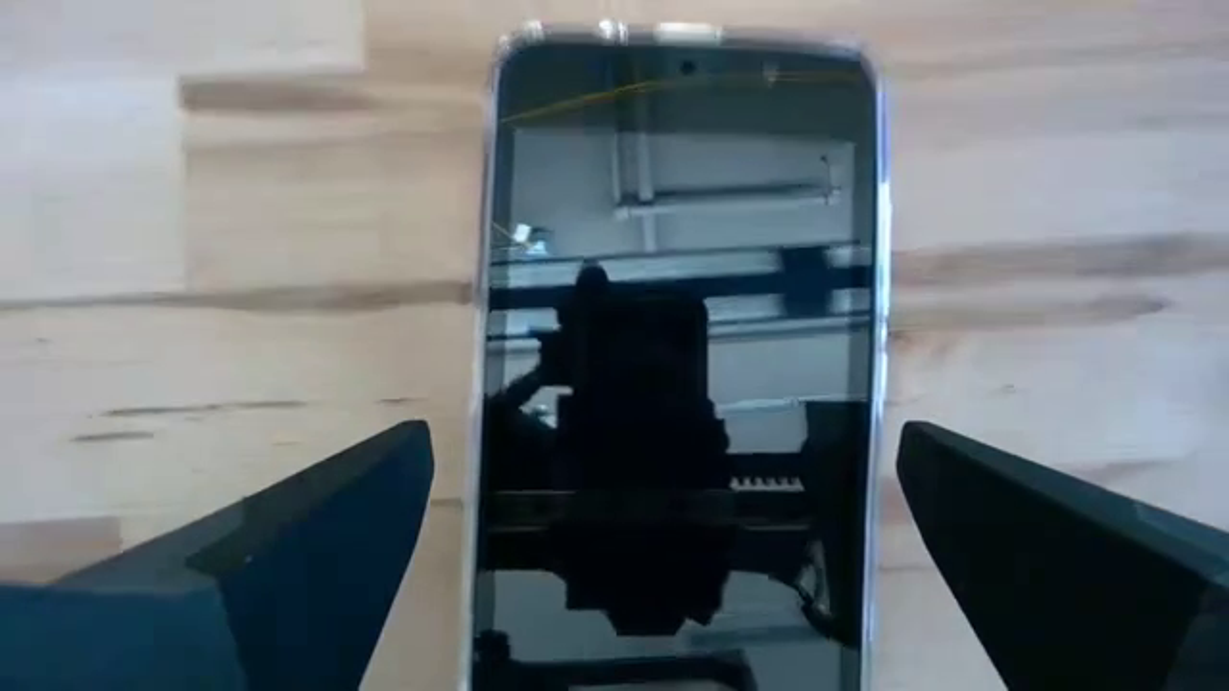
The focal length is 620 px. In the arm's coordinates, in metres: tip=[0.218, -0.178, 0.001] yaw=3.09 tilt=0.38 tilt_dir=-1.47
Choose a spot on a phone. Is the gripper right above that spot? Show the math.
Phone: at (676, 346)
Spot straight below the gripper: (670, 441)
Gap right in the image ≈ 0.001 m
Gap up in the image ≈ 0.018 m
Image right, in the arm's axes = (cos(yaw), sin(yaw)) = (cos(3.09), sin(3.09)) = (-0.999, 0.052)
Image up, in the arm's axes = (-sin(yaw), cos(yaw)) = (-0.052, -0.999)
Move = gap right · image right + gap up · image up = 0.001 · (-0.999, 0.052) + 0.018 · (-0.052, -0.999) = (-0.002, -0.018) m
Target = tip + move = (0.218, -0.178) + (-0.002, -0.018) = (0.216, -0.196) m
Length of the move = √((-0.002)² + (-0.018)²) = 0.018 m
Lined up (within 0.02 m)? 0.018 < 0.02, so yes
